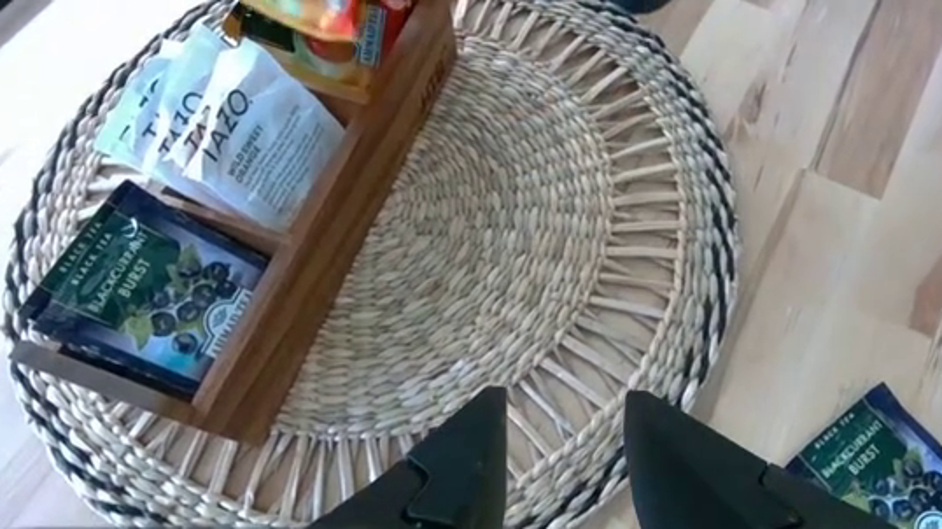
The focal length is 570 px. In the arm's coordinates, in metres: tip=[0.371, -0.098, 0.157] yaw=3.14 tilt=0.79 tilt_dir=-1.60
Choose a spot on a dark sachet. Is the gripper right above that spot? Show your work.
Dark sachet: pixel (135, 289)
Going straight down, the gripper lands at: (544, 509)
Error right in the picture ≈ -0.163 m
Error up in the picture ≈ 0.078 m
Picture right, in the arm's axes = (cos(yaw), sin(yaw)) = (cos(3.14), sin(3.14)) = (-1.000, 0.002)
Picture up, in the arm's axes = (-sin(yaw), cos(yaw)) = (-0.002, -1.000)
Move = error right × picture right + error up × picture up = -0.163 × (-1.000, 0.002) + 0.078 × (-0.002, -1.000) = (0.163, -0.078) m
Goal = tip + move = (0.371, -0.098) + (0.163, -0.078) = (0.534, -0.176) m
Length of the move = √(0.163² + (-0.078)²) = 0.181 m
Lined up (within 0.02 m)? 0.181 ≥ 0.02, so no
